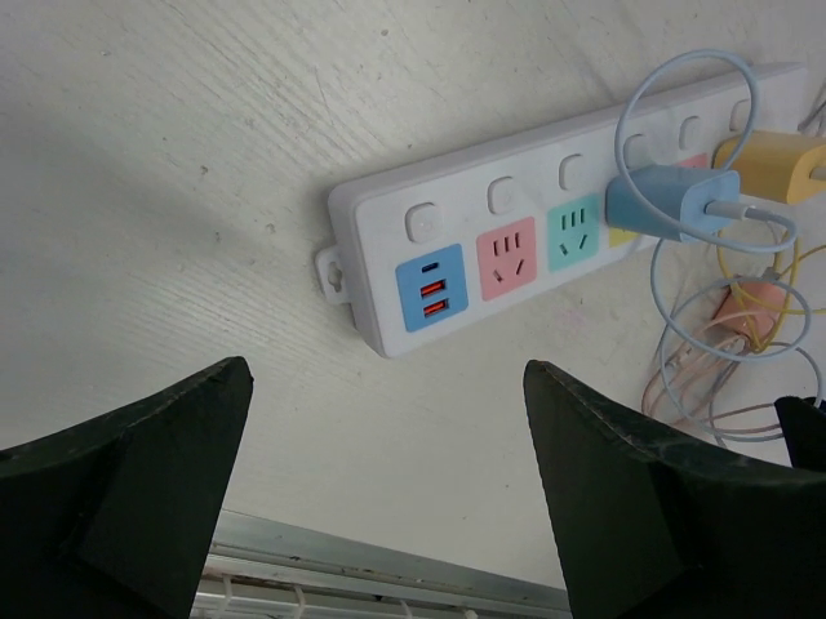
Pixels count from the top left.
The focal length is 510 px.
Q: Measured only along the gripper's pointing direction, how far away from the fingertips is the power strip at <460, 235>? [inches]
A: 3 inches.
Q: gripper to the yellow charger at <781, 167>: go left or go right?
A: Right.
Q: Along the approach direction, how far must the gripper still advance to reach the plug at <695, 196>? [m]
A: 0.10 meters.
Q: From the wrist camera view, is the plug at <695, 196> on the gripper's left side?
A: No.
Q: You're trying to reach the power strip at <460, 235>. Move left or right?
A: Right.
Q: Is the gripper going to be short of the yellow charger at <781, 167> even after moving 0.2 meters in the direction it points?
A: No.
